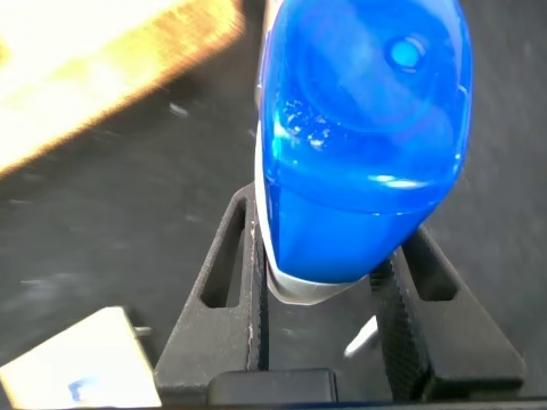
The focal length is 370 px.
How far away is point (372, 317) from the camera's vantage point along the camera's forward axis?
242 millimetres

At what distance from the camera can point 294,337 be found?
0.766 feet

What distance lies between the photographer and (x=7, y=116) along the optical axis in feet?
0.66

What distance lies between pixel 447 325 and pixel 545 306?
25.0 centimetres

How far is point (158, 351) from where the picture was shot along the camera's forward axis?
0.22 meters

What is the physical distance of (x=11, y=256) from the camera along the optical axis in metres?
0.23

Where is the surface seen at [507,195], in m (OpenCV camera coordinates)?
(0.179, -0.007, 0.275)

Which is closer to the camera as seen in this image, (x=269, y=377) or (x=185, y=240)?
(x=269, y=377)

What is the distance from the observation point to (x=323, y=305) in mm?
240

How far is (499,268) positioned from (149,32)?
0.28 m

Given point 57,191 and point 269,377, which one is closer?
point 269,377

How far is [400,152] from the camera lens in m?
0.05

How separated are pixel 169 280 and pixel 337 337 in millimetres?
114

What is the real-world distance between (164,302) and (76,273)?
0.185ft

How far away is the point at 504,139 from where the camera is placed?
286 millimetres

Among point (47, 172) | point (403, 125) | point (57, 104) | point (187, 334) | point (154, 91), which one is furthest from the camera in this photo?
point (154, 91)

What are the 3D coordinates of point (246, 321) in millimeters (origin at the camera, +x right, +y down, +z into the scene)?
(-6, 24, 77)

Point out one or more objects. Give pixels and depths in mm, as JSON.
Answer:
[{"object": "blue cap", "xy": [362, 125], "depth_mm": 51}]
